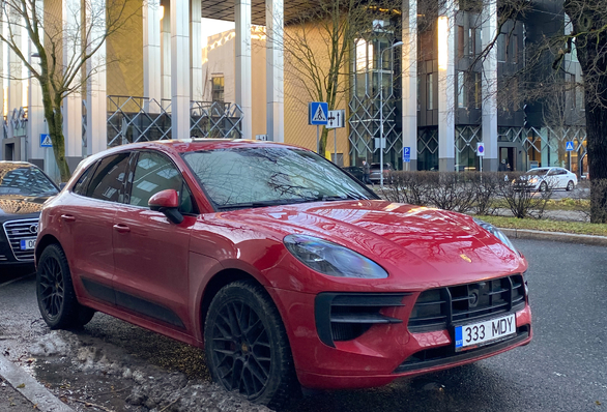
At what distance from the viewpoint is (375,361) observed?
348cm

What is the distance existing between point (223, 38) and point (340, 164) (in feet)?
77.7

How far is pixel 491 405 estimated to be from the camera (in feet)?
13.5

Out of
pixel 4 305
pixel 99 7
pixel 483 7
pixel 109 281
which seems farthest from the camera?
pixel 99 7

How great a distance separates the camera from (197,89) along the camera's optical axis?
45229 millimetres

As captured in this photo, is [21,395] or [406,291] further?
[21,395]

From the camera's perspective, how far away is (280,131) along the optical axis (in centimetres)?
4076

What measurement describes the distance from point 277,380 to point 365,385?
1.53 ft

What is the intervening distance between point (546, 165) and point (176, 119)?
3286 centimetres

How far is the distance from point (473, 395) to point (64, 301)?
340 cm

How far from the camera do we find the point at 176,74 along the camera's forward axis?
37820mm

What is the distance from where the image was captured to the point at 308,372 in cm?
356

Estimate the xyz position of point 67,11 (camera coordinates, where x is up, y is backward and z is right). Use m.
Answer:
(10.44, -37.35, -12.67)

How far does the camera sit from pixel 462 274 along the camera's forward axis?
3.69 meters

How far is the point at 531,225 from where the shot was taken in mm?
13982

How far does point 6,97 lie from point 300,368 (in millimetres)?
53901

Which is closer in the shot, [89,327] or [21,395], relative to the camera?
[21,395]

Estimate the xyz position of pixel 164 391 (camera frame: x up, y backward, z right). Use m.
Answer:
(-1.12, -4.20, -0.84)

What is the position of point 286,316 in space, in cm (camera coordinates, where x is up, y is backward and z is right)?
(-57, -360, -9)

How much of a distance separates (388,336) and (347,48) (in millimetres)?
23047

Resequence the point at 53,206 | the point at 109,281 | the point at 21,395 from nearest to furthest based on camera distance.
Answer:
1. the point at 21,395
2. the point at 109,281
3. the point at 53,206

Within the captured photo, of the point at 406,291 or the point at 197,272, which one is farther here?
the point at 197,272

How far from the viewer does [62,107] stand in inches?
1527
